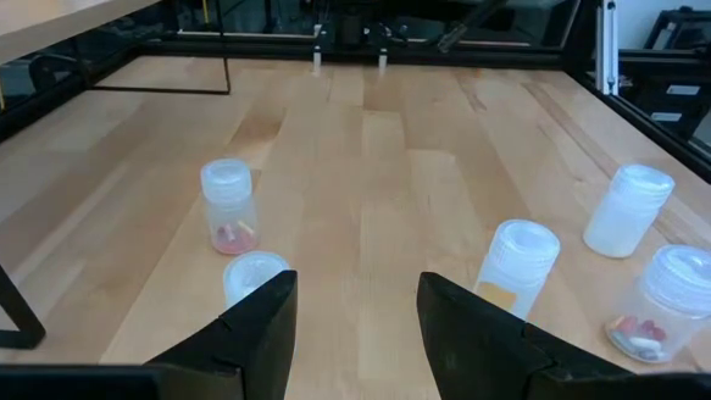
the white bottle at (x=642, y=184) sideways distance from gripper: right: 20 centimetres
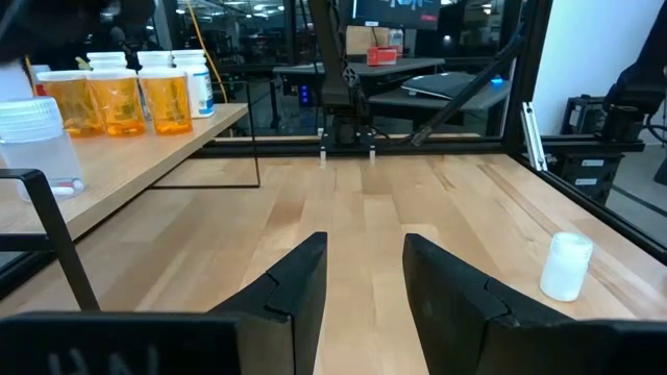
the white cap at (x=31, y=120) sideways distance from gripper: left: 22 centimetres
